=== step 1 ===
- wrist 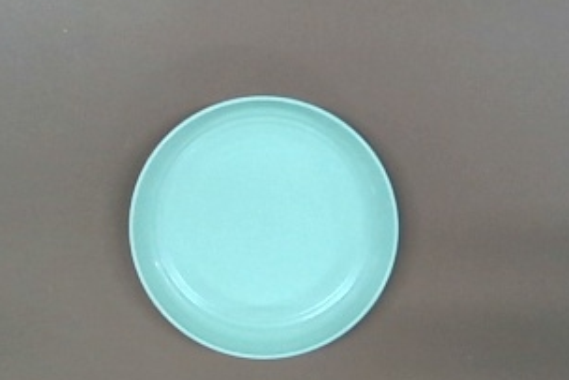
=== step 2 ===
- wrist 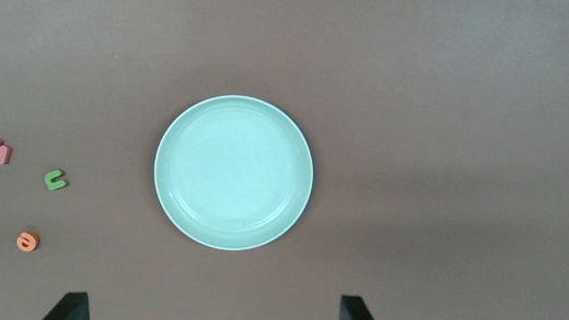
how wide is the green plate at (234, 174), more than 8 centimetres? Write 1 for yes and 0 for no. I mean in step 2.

1

